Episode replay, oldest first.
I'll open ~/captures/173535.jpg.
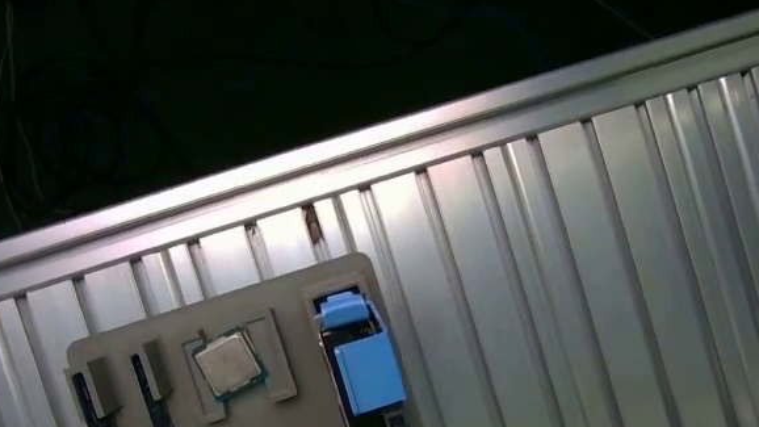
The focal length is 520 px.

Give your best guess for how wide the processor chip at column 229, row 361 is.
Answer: 3.5cm
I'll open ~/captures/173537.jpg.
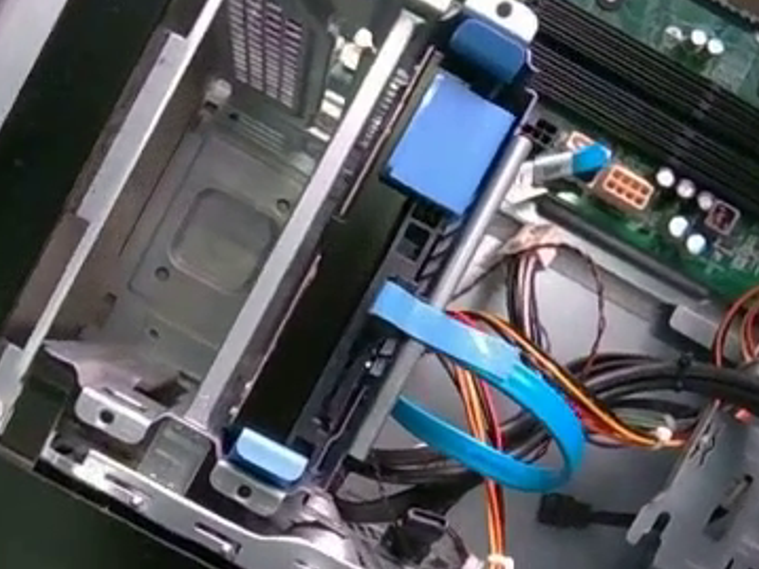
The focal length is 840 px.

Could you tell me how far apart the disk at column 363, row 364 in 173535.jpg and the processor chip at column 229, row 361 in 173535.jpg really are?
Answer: 16.1cm
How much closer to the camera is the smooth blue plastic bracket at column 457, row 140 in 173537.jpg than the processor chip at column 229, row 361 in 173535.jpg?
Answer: 13.6cm
